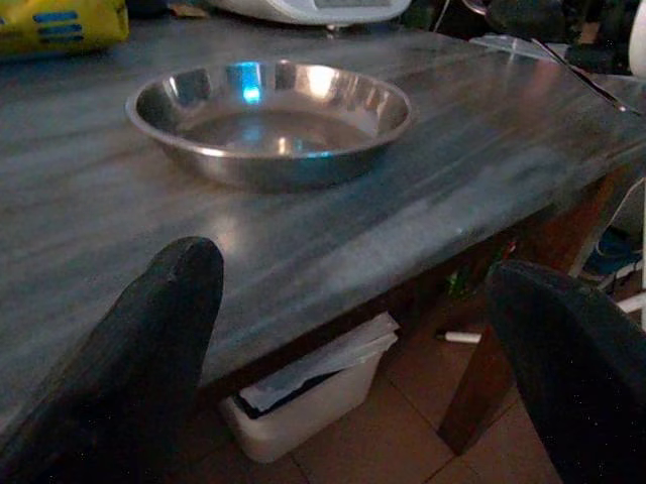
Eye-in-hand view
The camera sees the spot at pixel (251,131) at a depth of 25cm.
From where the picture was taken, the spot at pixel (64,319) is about 14cm away.
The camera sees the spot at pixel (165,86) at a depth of 24cm.
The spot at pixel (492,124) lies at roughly 30cm from the camera.
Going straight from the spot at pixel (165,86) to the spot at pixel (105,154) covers 5cm.
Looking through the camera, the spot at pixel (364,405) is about 90cm away.
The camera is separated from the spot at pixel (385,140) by 20cm.
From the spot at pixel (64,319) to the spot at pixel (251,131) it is 15cm.
